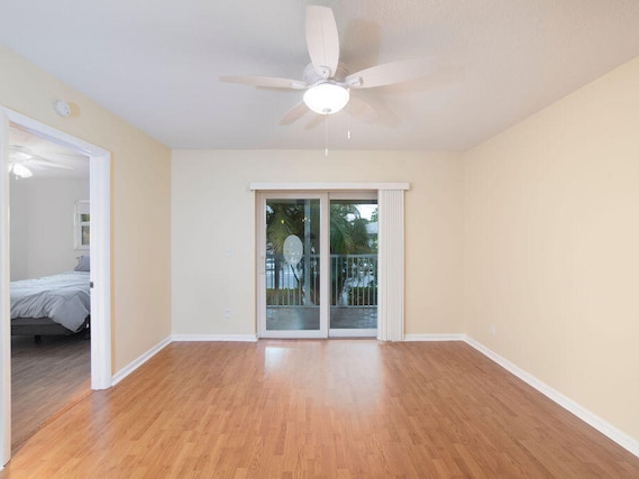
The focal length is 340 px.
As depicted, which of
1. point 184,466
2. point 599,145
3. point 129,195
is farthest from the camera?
point 129,195

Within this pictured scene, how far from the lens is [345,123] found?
3.32m

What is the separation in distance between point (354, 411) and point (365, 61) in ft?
8.04

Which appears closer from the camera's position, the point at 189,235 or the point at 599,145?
the point at 599,145

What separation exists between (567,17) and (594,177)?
1210 mm

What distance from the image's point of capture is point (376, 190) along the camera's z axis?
4413mm

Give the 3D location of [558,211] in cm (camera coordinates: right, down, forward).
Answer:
(194, -23, 279)

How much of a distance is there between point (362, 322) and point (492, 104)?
117 inches

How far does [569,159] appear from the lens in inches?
105

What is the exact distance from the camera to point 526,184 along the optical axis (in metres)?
3.18

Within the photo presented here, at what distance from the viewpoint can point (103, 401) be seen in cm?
273

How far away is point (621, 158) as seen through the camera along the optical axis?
224 cm

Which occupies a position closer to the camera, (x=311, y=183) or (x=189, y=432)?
(x=189, y=432)

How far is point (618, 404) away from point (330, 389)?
1.99 meters

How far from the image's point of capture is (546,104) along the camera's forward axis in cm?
284

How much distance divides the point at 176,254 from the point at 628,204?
4.34m

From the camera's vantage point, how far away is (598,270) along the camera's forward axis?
2.43m

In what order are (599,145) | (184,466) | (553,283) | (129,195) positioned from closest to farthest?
(184,466)
(599,145)
(553,283)
(129,195)

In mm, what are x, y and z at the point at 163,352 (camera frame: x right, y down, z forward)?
(-1781, 1292, 3881)

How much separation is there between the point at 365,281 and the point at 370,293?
18cm

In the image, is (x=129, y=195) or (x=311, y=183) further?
(x=311, y=183)

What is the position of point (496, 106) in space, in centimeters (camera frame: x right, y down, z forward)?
(148, -112, 287)

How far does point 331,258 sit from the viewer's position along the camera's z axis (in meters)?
4.55
